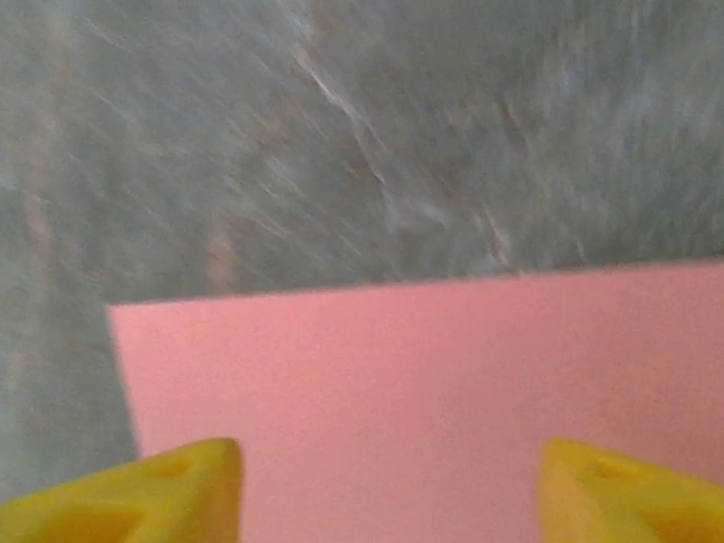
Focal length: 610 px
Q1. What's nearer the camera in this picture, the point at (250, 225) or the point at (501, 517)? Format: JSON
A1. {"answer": "point at (501, 517)"}

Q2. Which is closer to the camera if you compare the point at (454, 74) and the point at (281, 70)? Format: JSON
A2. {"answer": "point at (454, 74)"}

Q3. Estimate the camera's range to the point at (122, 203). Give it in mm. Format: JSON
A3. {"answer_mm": 192}

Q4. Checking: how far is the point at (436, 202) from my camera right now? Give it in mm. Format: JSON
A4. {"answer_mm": 116}

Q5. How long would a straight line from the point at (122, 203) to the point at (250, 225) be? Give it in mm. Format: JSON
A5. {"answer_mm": 61}

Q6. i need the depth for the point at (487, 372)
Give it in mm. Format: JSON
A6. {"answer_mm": 115}

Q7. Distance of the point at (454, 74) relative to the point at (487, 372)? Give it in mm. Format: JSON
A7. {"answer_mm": 55}

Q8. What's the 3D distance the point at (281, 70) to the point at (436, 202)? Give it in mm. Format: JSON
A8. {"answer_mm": 49}

